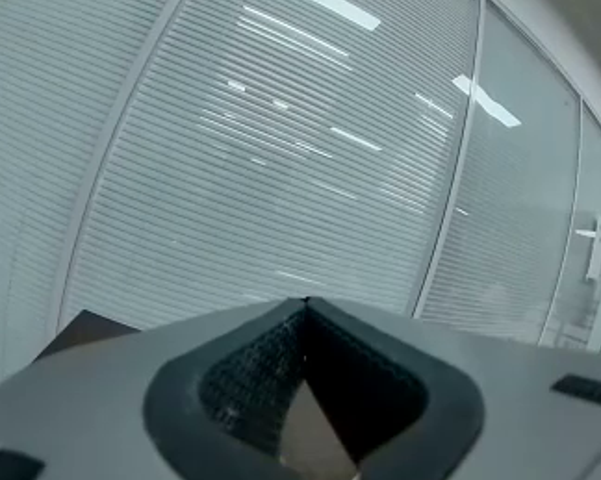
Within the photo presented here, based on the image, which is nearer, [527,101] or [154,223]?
[154,223]

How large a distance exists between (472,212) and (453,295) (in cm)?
32.0

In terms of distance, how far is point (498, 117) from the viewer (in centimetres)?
91.6

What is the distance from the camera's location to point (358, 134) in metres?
0.78

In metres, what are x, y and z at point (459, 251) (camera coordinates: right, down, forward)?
(0.577, 0.061, 0.963)

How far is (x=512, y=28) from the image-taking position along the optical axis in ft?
2.86

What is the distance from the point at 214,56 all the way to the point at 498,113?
1.09 meters

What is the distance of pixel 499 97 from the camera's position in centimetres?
90.3

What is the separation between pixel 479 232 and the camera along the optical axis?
980 mm

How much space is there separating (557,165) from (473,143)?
704 mm

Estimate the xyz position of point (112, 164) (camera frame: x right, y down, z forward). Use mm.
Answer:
(-478, -170, 614)

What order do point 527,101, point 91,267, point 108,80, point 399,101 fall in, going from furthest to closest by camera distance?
point 527,101 > point 399,101 > point 91,267 > point 108,80

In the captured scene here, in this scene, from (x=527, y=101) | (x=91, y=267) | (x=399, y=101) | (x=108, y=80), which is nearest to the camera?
(x=108, y=80)

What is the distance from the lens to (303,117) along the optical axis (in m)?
0.72

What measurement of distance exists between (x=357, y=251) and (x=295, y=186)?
0.28m

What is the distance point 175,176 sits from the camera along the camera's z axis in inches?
26.24

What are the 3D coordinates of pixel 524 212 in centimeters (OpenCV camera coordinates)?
(99.2, -7.4, 105.4)

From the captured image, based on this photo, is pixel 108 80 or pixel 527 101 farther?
pixel 527 101

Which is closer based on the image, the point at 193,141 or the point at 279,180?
the point at 193,141

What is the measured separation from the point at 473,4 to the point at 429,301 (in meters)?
1.25

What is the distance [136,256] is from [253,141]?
431 millimetres

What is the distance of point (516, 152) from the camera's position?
0.98m

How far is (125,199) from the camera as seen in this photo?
644mm
